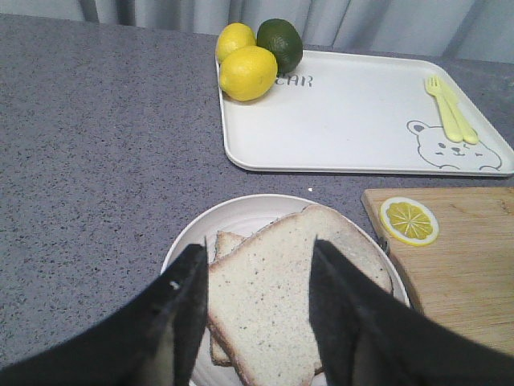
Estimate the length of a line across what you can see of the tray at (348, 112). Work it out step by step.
Physical size ~ 37.4 cm
Opposite edges: (221, 109), (483, 115)
Apparent size = sqrt((483 - 221)**2 + (115 - 109)**2) = 262 px
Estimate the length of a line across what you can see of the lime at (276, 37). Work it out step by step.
Physical size ~ 7.4 cm
Opposite edges: (264, 22), (297, 63)
Apparent size = sqrt((297 - 264)**2 + (63 - 22)**2) = 53 px
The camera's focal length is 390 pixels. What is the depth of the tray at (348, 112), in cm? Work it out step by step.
Depth = focal length * physical size / apparent size = 390 * 37.4 / 262 = 55.7 cm
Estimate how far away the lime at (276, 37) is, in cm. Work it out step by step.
Depth = focal length * physical size / apparent size = 390 * 7.4 / 53 = 54.5 cm
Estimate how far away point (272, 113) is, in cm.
50.7
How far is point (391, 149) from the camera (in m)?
0.493
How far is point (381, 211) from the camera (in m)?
0.392
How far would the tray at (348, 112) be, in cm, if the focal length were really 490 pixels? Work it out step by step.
Depth = focal length * physical size / apparent size = 490 * 37.4 / 262 = 69.9 cm
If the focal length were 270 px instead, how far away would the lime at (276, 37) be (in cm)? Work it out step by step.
Depth = focal length * physical size / apparent size = 270 * 7.4 / 53 = 37.7 cm
